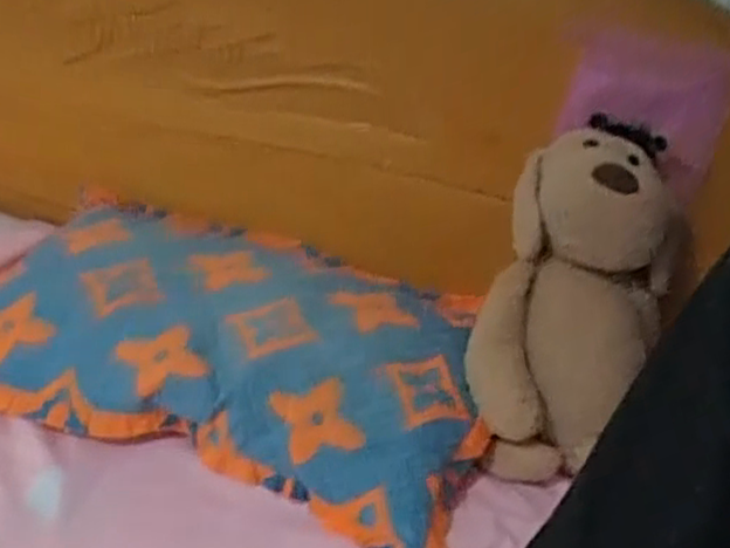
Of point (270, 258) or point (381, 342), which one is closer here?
point (381, 342)

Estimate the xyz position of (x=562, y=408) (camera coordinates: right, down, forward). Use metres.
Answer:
(0.247, 0.167, 1.079)

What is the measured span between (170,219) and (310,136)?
0.810ft

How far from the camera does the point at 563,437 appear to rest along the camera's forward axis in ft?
3.576

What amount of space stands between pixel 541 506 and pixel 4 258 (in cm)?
84.2

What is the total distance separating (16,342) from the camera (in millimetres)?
1076

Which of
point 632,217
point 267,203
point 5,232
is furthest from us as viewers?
point 267,203

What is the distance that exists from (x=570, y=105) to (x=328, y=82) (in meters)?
0.351

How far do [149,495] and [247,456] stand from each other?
12.2 cm

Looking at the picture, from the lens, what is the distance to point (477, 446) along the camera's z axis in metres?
1.059

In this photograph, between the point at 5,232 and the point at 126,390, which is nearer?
the point at 126,390

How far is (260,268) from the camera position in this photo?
1.193 metres

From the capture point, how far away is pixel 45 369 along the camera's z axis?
105.8cm

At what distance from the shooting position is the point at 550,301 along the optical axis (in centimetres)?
109.8

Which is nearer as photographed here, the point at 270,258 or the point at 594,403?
the point at 594,403

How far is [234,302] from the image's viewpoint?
111.6 cm

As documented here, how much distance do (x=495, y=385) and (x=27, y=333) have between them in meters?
0.585

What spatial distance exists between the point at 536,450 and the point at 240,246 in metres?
0.490

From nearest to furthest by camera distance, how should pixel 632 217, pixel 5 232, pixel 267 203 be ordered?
pixel 632 217 → pixel 5 232 → pixel 267 203

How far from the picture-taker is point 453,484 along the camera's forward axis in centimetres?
103.6

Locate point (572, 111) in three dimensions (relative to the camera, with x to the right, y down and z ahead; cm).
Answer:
(29.7, -23.2, 123.1)

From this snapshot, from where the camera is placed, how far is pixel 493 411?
3.495 feet

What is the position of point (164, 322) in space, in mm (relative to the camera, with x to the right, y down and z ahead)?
(-250, 61, 1081)
